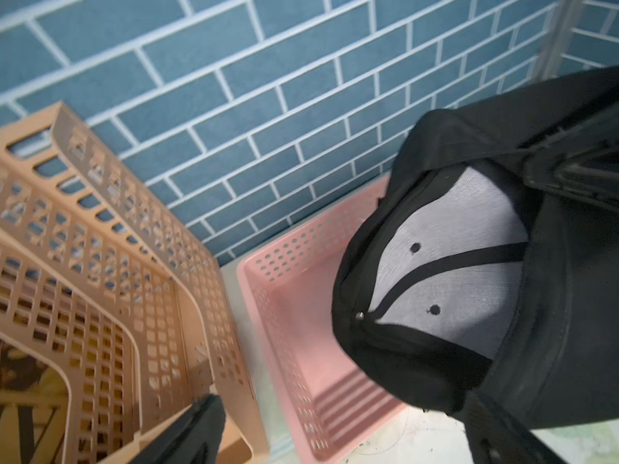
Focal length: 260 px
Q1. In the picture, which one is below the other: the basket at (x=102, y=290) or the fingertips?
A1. the fingertips

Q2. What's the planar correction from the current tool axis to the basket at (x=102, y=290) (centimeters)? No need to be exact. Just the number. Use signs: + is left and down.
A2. (+28, +9)

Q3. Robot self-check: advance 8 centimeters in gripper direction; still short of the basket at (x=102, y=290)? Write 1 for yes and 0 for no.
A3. 1

